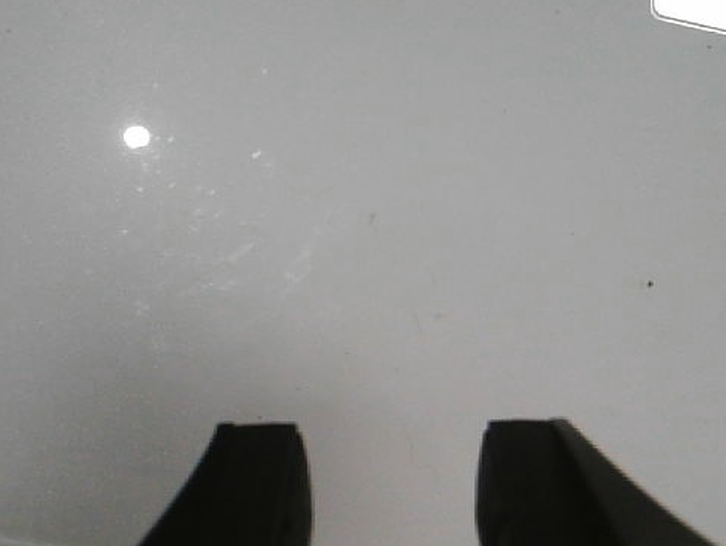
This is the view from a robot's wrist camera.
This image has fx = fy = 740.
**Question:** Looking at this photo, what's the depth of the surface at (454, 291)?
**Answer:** The depth is 37.4cm.

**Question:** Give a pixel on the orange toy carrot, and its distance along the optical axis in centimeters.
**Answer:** I'd need a view that shows the orange toy carrot, and this one doesn't.

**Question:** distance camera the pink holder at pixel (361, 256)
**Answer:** I can't answer that: there isn't a pink holder in the photo.

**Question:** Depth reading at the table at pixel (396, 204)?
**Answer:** Looks like 38.8cm.

